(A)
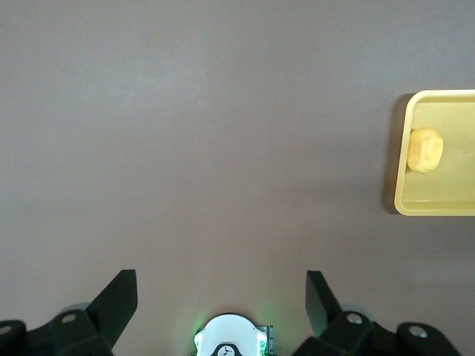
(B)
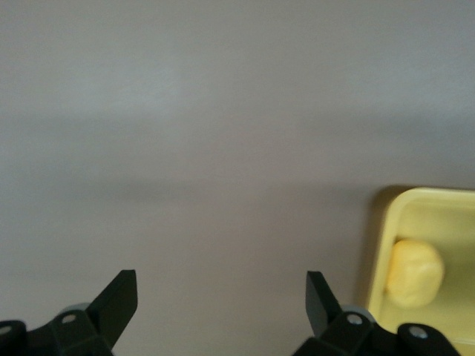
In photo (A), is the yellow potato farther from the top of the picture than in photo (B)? no
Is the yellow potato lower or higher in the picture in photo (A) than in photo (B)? higher
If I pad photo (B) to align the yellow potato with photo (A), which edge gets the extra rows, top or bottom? bottom
